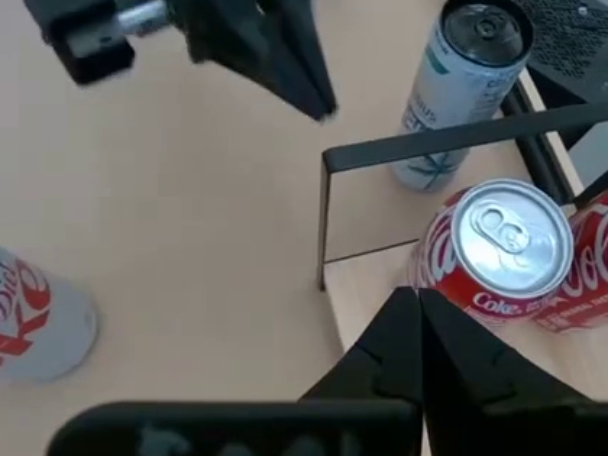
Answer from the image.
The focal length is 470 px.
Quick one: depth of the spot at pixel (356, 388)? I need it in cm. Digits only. 6.1
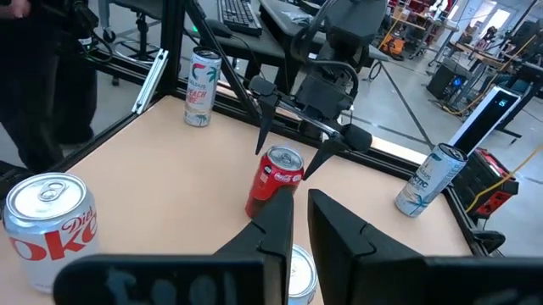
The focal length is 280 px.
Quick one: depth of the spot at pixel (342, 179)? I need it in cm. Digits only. 60.5
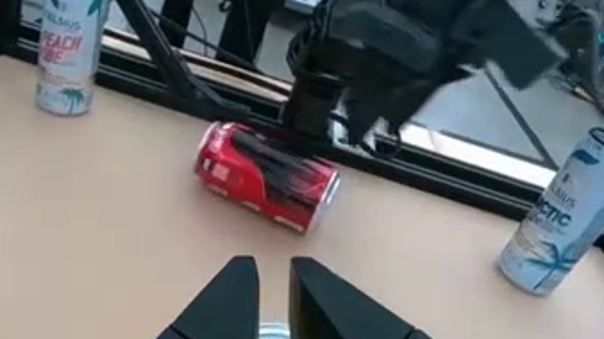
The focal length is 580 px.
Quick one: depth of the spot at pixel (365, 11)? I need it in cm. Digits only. 37.1
